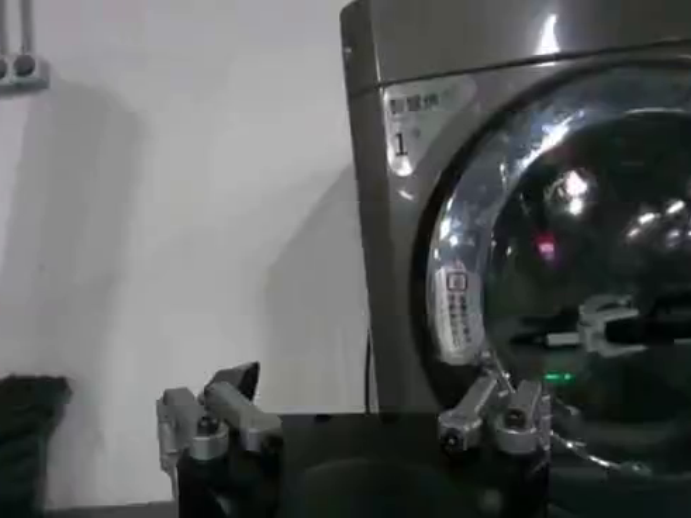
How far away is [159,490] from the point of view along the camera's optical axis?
1398mm

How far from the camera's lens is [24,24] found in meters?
1.59

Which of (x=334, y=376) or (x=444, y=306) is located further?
(x=334, y=376)

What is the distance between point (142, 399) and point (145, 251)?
0.47 m

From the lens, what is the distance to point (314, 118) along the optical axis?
58.51 inches

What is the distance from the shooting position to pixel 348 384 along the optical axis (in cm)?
139.9

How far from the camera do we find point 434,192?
0.63 m

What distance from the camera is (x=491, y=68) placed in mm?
633

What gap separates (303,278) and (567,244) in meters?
0.91

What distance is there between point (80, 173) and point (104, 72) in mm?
357

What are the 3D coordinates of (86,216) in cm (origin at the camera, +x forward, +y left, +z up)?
(150.0, 85.6, 14.2)

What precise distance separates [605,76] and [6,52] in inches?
73.68

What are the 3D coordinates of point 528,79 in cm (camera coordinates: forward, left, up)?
(62.7, -24.3, 23.9)

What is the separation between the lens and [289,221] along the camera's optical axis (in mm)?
1461

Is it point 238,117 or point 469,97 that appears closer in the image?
point 469,97

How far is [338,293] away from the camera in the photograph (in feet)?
4.69

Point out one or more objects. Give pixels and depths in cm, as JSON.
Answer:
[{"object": "dryer door", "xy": [624, 269], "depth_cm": 63.8}]
